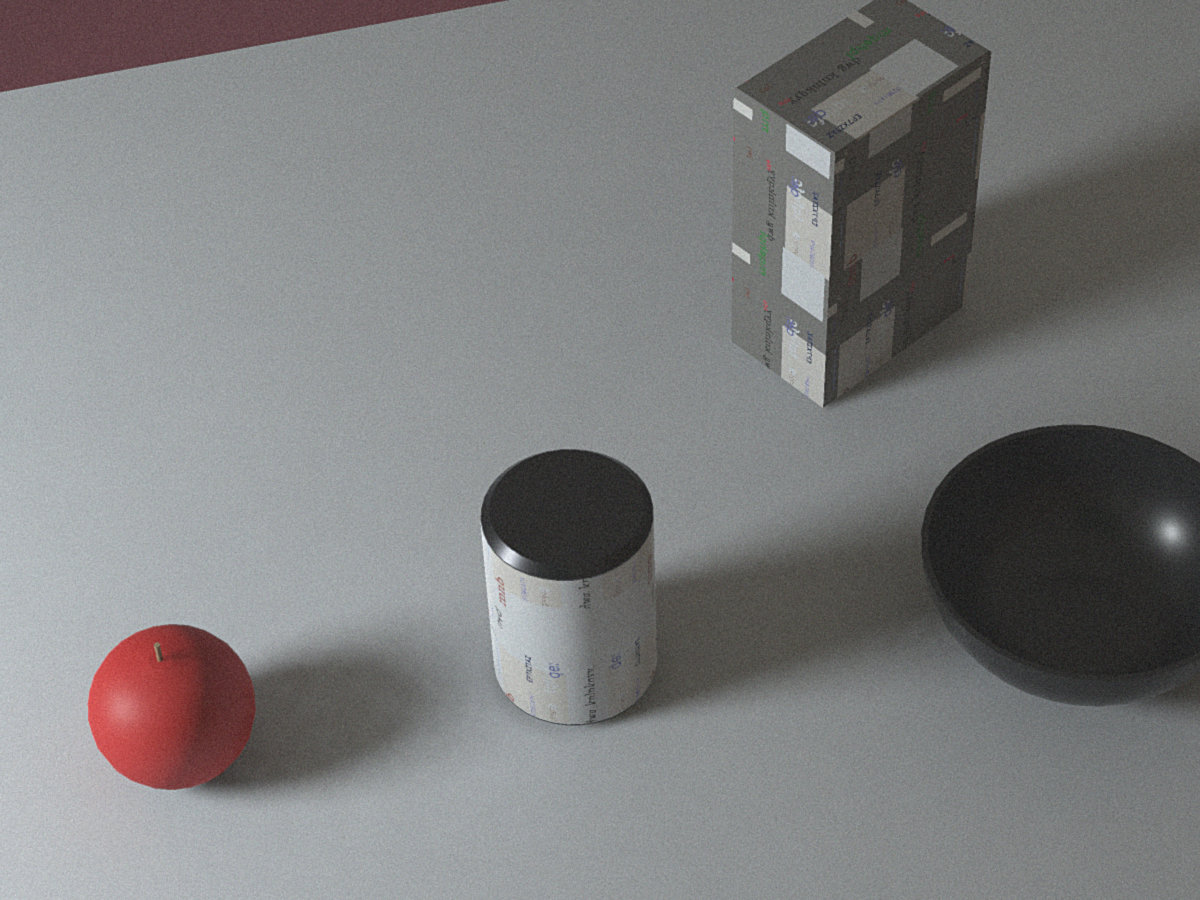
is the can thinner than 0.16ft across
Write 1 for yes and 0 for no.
0
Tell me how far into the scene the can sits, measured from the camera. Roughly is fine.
4ft
